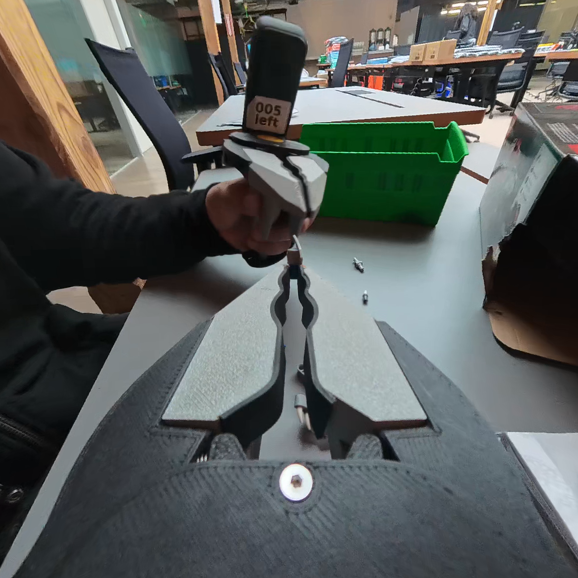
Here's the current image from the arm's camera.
Pixel 165,106 is how far from the camera? Report lengths in cm.
132.2 cm
Let me check the distance from the dark set box at pixel 551,215 to the green bin at pixel 385,176. Report lengths in cm.
20.2 cm
Compare the depth of pixel 59,393 and the dark set box at pixel 551,215. Which is farther?
pixel 59,393
Give me the range from the camera to the green bin at pixel 385,176. Report lengths in cm.
38.3 cm
Work out how far the grey table at pixel 427,339 is from the camera's viewpoint. Report lengths in cm.
24.8 cm
Distance of pixel 172,551 from the lens? Report lengths in cm.
4.1 cm
how far away is pixel 339,269 from the camera in this shot
Report lengths in cm.
34.4 cm
